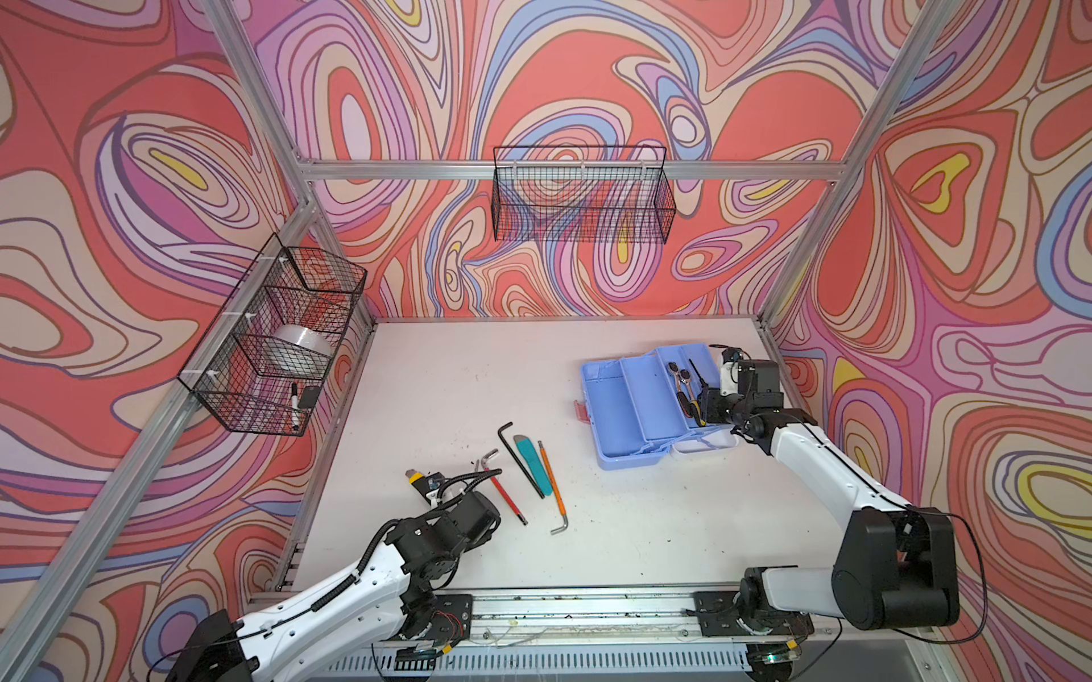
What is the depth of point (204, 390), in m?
0.627
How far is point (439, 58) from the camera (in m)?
0.786
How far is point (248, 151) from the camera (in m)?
0.783
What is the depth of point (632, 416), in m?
0.936
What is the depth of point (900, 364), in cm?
79.7
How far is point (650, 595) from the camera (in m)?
0.788
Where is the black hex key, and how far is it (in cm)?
(500, 435), 98.8 cm
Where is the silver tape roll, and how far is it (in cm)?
(301, 334), 75.5 cm
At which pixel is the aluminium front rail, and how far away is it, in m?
(526, 615), 0.762 m
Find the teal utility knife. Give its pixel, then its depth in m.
(530, 454), 0.955 m
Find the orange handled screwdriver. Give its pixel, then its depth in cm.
(545, 456), 95.2 cm
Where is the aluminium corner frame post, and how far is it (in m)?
(932, 21), 0.721 m
